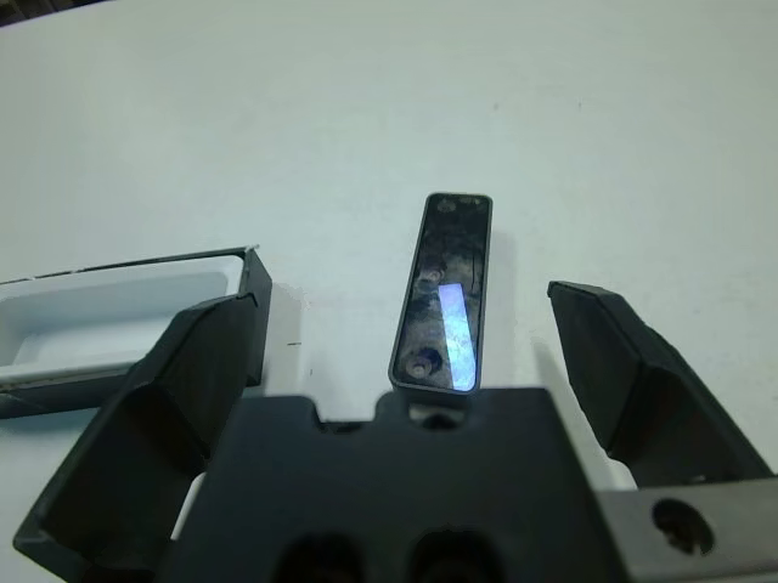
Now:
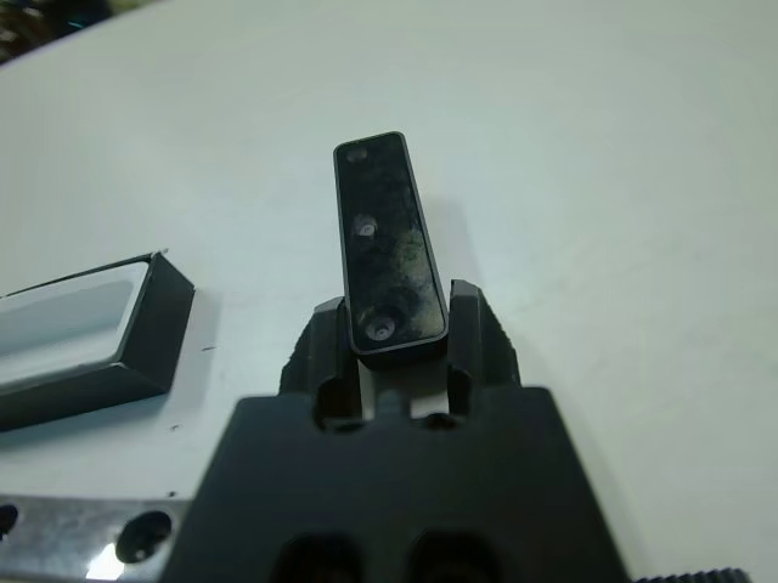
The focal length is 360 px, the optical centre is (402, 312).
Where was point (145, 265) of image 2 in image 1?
[238, 259]
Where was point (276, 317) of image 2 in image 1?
[360, 320]
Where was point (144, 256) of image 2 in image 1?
[235, 250]
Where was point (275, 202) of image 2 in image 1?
[347, 204]
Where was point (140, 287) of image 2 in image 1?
[238, 281]
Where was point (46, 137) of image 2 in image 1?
[81, 102]
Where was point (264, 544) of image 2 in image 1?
on the gripper
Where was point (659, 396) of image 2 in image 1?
hidden
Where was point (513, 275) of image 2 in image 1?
hidden
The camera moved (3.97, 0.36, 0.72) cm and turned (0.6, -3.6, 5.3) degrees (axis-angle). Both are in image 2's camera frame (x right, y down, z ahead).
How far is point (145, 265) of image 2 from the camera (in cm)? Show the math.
In image 1: (238, 259)
Lens distortion: small
Without the rotation = (238, 259) rotated by (-0.6, 3.6, -5.3) degrees = (261, 278)
Parallax in x = 261 − 145 = 116 px
Pixels from centre = 261 − 402 = -141 px
Depth = (focal length × move right − pixels from centre × move ahead) / parallax = (360 × 3.97 − (-141) × 0.72) / 116 = (1429.2 − (-101.52)) / 116 = 1530.72 / 116 = 13.2 cm
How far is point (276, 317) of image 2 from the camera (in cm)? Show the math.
In image 1: (360, 320)
Lens distortion: small
Without the rotation = (360, 320) rotated by (-0.6, 3.6, -5.3) degrees = (384, 327)
Parallax in x = 384 − 276 = 108 px
Pixels from centre = 384 − 402 = -18 px
Depth = (focal length × move right − pixels from centre × move ahead) / parallax = (360 × 3.97 − (-18) × 0.72) / 108 = (1429.2 − (-12.96)) / 108 = 1442.16 / 108 = 13.4 cm
